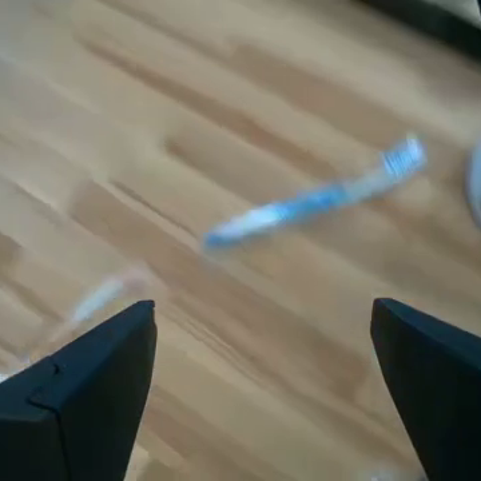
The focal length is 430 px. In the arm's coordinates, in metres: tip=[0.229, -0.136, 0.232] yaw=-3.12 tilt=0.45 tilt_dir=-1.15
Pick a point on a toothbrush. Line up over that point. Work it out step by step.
Toothbrush: pixel (404, 159)
Where the gripper would land: (299, 280)
Offset right in the image ≈ 0.082 m
Offset up in the image ≈ 0.096 m
Image right, in the arm's axes = (cos(yaw), sin(yaw)) = (cos(-3.12), sin(-3.12)) = (-1.000, -0.022)
Image up, in the arm's axes = (-sin(yaw), cos(yaw)) = (0.022, -1.000)
Move = offset right × image right + offset up × image up = 0.082 × (-1.000, -0.022) + 0.096 × (0.022, -1.000) = (-0.080, -0.098) m
Goal = tip + move = (0.229, -0.136) + (-0.080, -0.098) = (0.149, -0.234) m
Distance to move = √((-0.080)² + (-0.098)²) = 0.127 m
Lined up before moving (within 0.02 m)? 0.127 ≥ 0.02, so no
